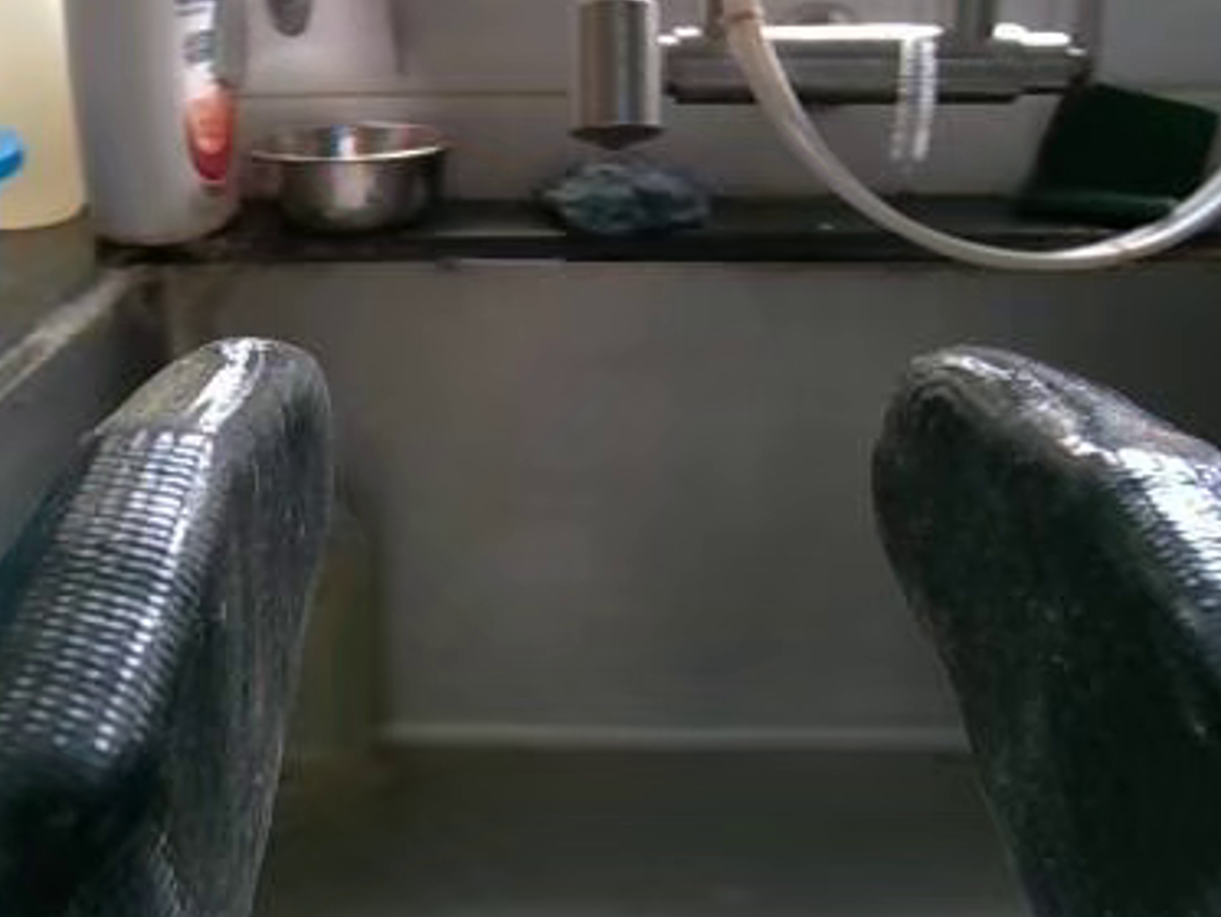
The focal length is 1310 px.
(1) is the small steel bowl at x=351, y=175 thinner than 100 millimeters across
True or false?
Solution: True.
(2) In this picture, how far from the camera is the small steel bowl at x=351, y=175? Report lengths in mm.
Solution: 528 millimeters.
